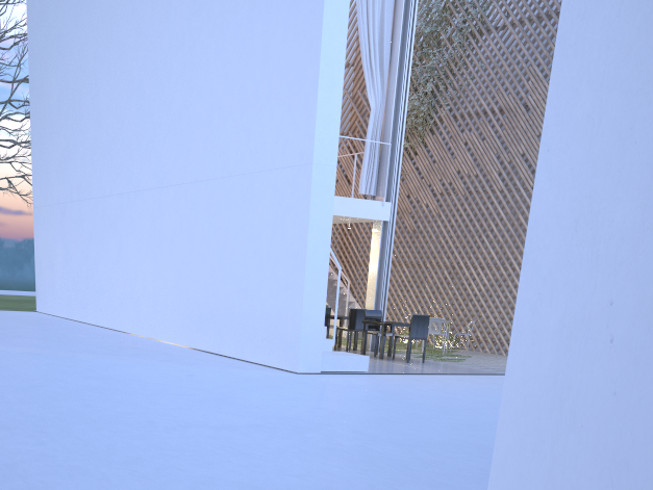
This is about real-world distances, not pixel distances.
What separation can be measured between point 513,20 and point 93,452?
27.5 ft

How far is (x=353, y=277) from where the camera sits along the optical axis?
39.8 ft

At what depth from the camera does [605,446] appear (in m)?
1.57

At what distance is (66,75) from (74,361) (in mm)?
5996

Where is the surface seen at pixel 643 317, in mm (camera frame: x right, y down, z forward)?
(536, 124, 1561)

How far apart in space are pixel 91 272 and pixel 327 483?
8318 millimetres

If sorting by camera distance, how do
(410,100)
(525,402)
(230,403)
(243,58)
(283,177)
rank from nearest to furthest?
(525,402) < (230,403) < (283,177) < (243,58) < (410,100)

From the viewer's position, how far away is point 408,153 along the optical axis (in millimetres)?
11583

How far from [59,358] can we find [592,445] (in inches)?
213

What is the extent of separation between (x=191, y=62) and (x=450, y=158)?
3.72 metres

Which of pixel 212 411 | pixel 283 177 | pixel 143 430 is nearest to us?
pixel 143 430

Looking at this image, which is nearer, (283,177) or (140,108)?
(283,177)

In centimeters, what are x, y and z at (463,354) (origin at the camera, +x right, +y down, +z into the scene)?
(149, 112, 963)

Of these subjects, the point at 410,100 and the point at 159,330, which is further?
the point at 410,100

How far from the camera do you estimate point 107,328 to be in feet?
33.6

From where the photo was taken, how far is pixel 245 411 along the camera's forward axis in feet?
14.3

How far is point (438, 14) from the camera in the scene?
37.3 feet

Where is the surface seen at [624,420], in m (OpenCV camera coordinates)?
(0.53, 0.30, 1.55)

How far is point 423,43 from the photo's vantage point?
1153 centimetres

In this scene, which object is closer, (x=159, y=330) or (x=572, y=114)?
(x=572, y=114)

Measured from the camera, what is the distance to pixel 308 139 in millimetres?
6541

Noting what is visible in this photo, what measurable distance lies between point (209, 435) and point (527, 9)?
7786 millimetres

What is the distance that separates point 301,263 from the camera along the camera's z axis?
6.50m
